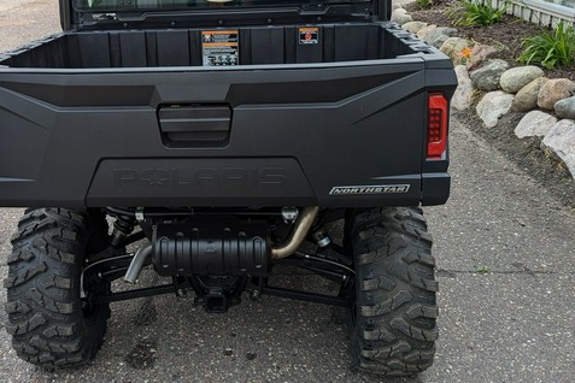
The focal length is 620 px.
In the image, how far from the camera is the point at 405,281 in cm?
247

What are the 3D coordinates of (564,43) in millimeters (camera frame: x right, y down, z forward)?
(2334, -1268, 5542)

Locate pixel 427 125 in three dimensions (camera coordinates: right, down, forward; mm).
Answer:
(454, -220, 2116)

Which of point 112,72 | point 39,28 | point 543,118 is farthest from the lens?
point 39,28

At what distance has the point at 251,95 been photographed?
203 cm

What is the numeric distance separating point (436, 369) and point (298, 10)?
1.94 m

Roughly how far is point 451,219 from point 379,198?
81.5 inches

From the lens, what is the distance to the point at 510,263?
367 cm

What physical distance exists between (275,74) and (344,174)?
1.35 feet

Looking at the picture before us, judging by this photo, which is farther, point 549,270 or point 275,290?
point 549,270

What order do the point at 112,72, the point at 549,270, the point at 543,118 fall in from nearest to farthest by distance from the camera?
1. the point at 112,72
2. the point at 549,270
3. the point at 543,118

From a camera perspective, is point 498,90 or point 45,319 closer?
point 45,319

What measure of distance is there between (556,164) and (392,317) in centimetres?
275

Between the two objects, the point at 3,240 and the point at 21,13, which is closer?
the point at 3,240

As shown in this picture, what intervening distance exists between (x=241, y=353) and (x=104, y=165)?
1.19 meters

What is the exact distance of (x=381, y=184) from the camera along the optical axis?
2.16 metres

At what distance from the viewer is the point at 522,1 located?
6937 millimetres

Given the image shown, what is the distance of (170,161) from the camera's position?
2.09 metres

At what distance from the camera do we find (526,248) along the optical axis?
3812 mm

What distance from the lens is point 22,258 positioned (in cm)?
244

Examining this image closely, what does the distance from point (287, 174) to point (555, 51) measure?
4.28m

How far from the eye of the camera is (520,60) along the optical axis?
229 inches

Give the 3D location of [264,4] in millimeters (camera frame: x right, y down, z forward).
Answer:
(-129, -1065, 3478)
